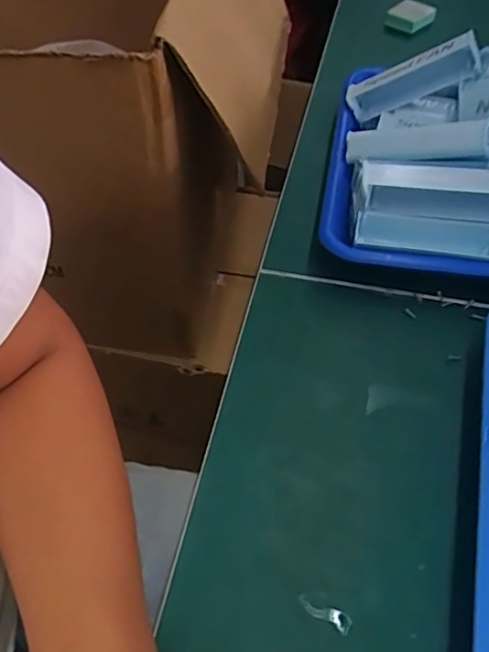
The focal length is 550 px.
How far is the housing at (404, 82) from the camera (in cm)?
44.9
